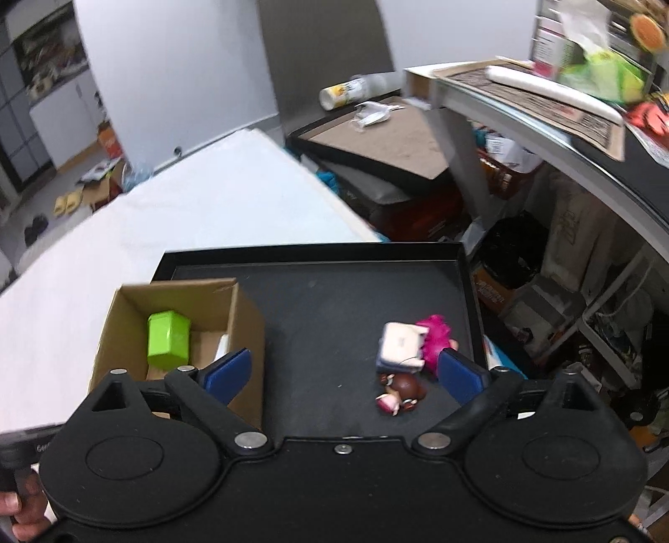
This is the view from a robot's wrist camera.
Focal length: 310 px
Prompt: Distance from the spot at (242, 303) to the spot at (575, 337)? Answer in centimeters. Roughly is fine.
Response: 78 centimeters

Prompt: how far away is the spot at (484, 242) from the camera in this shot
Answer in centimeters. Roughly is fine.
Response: 64 centimeters

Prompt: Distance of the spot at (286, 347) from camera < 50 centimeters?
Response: yes

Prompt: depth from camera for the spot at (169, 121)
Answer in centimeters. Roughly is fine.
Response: 121 centimeters

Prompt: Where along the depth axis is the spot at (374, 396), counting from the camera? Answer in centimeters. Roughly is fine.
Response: 29 centimeters

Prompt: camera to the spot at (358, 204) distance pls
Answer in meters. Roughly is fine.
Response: 0.54 meters

